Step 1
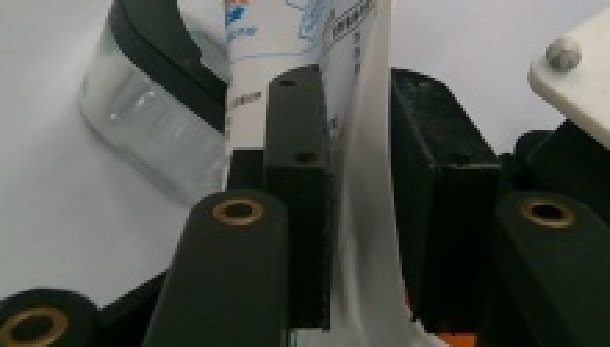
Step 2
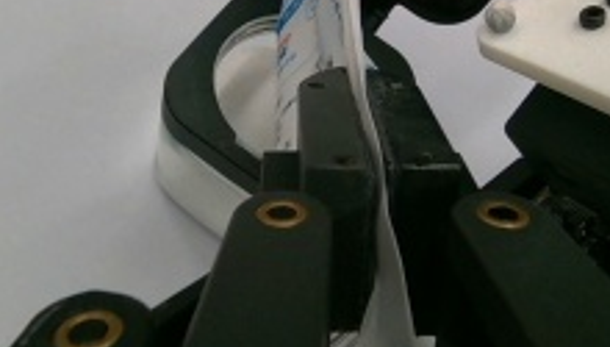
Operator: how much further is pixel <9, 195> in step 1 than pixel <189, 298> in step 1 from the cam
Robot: 14.5 centimeters
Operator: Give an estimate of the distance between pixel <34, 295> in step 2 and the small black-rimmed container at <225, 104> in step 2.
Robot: 11.1 centimeters
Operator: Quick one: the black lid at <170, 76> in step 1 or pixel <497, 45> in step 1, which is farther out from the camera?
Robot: pixel <497, 45> in step 1
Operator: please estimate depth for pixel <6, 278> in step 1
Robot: 19.9 centimeters
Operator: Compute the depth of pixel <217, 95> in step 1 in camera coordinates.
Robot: 16.2 centimeters
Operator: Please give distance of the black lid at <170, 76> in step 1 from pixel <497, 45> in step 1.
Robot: 24.6 centimeters
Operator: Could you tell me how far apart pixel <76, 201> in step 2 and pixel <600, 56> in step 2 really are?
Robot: 20.9 centimeters
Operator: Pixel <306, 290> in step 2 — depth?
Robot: 6.3 centimeters
